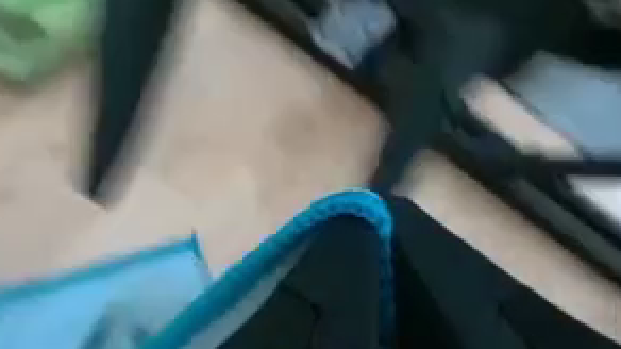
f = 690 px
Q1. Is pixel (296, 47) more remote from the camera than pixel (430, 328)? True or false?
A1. True

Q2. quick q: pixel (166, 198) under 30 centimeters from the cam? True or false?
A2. False

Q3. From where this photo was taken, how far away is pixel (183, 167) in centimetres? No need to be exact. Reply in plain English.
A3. Its depth is about 52 centimeters.

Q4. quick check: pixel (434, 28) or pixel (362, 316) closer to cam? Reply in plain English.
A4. Pretty sure it's pixel (362, 316).

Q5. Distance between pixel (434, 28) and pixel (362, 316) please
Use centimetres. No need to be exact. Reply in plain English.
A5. Best guess: 8 centimeters.

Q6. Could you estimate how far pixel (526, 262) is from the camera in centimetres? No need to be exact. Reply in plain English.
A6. I'd estimate 65 centimeters.

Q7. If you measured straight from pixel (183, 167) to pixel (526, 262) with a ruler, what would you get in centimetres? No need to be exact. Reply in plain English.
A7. About 34 centimeters, straight-line.

